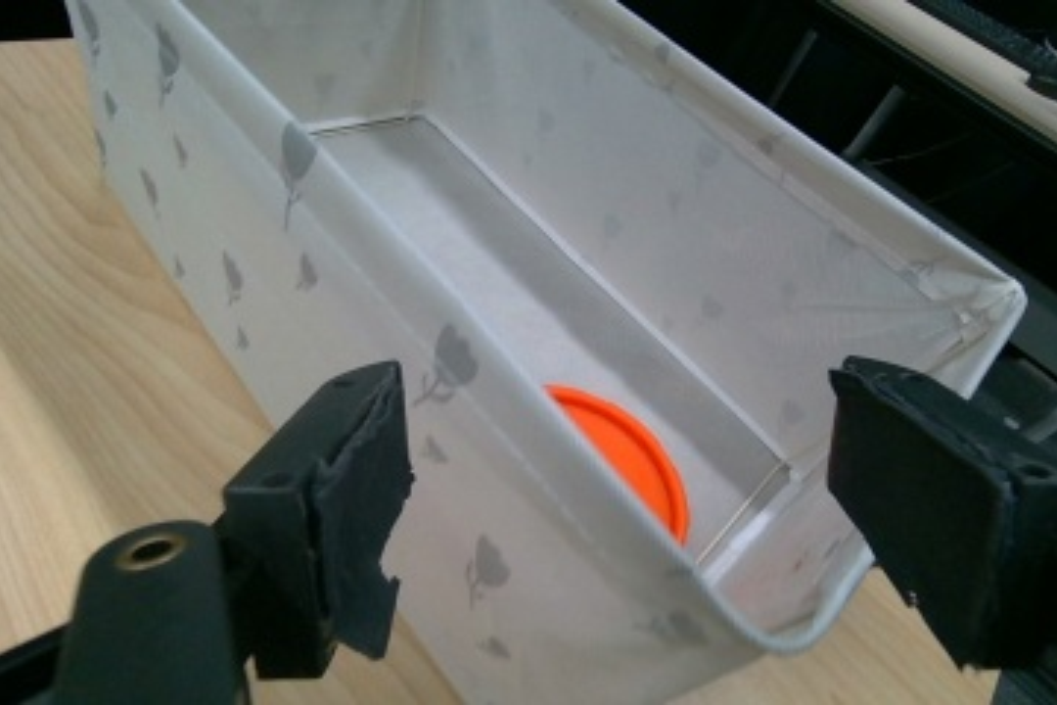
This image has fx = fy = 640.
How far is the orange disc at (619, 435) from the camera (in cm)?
39.5
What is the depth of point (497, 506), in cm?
20.5
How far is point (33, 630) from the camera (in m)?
0.262
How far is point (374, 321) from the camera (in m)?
0.213
